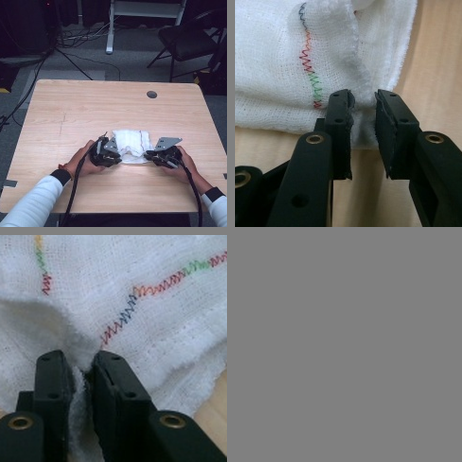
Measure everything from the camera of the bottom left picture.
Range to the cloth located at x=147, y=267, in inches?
5 in

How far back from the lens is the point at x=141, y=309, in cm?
11 cm

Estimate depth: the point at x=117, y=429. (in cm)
7 cm

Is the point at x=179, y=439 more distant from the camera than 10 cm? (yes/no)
No

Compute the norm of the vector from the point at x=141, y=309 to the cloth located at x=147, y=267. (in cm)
2 cm

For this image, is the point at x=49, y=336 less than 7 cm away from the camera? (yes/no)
No

